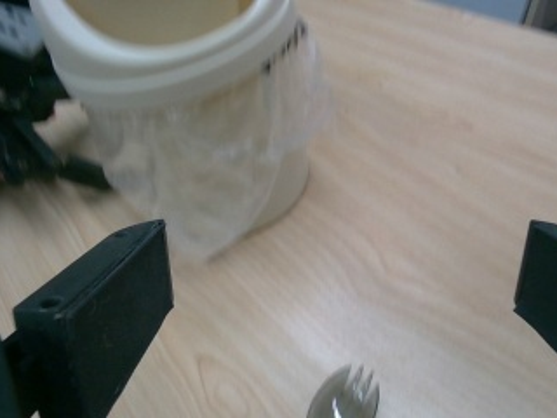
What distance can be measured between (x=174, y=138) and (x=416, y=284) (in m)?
0.169

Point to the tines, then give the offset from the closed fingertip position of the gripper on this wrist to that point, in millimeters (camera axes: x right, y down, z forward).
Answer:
(357, 384), offset (26, 90, 93)

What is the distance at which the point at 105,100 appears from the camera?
0.624 feet

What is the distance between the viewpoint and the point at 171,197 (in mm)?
239

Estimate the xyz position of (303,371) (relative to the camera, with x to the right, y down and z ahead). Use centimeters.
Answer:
(1.5, 9.3, 21.5)

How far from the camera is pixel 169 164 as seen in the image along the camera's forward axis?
0.219 meters

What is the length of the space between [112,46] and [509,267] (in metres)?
0.254

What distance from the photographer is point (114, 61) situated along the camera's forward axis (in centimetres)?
17.6

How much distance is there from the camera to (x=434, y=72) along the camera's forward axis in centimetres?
37.5

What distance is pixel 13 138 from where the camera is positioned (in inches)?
11.42

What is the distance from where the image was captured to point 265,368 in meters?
0.221

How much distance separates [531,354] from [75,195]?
361 mm

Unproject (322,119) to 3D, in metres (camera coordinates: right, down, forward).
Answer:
(0.030, -0.060, 0.251)

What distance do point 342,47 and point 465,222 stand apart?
0.270m

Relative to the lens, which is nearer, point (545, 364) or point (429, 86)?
point (545, 364)

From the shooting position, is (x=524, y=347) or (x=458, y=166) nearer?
(x=524, y=347)

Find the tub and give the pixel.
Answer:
[204, 131]

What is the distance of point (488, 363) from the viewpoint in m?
0.198

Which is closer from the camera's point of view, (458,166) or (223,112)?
(223,112)
